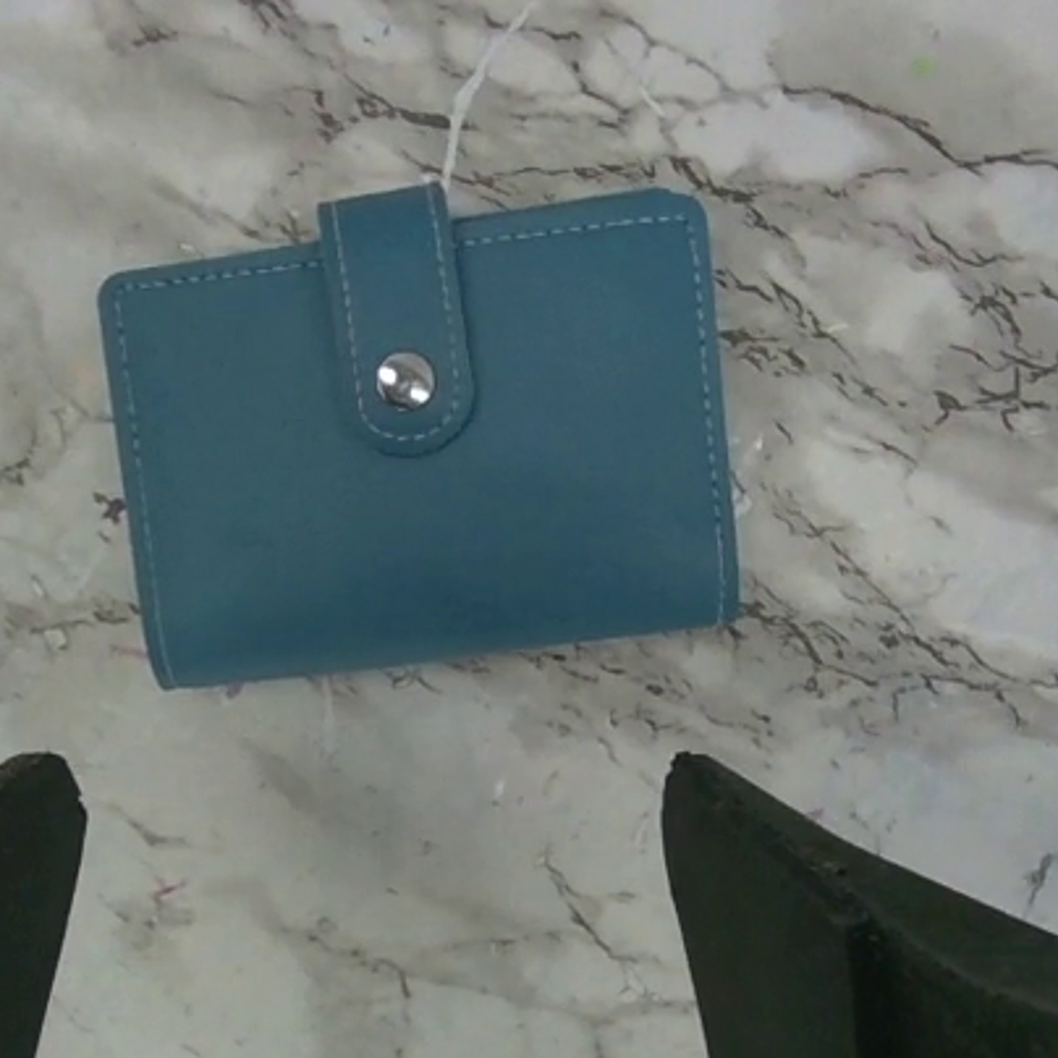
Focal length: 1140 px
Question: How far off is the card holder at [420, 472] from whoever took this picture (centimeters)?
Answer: 19

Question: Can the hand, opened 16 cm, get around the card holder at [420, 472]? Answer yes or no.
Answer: yes

